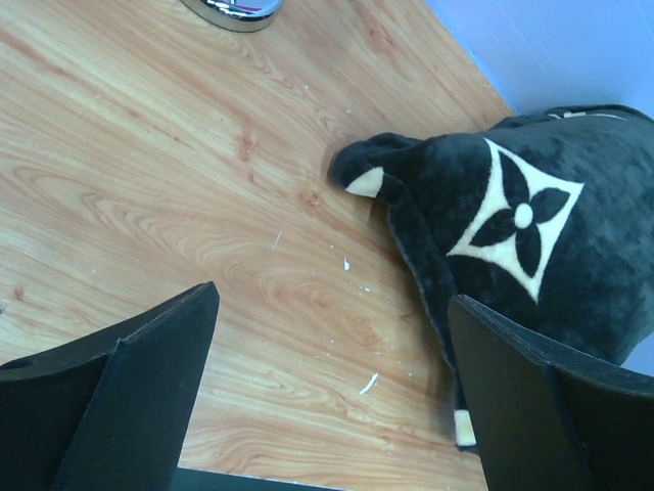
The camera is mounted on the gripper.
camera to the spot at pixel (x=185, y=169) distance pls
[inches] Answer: 13.8
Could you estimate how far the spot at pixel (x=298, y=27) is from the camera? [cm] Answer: 46.1
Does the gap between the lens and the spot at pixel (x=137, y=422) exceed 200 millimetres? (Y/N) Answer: N.
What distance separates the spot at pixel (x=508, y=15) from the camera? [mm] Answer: 637
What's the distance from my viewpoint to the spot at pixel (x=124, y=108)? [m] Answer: 0.325
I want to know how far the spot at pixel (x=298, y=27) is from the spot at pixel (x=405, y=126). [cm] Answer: 19.4
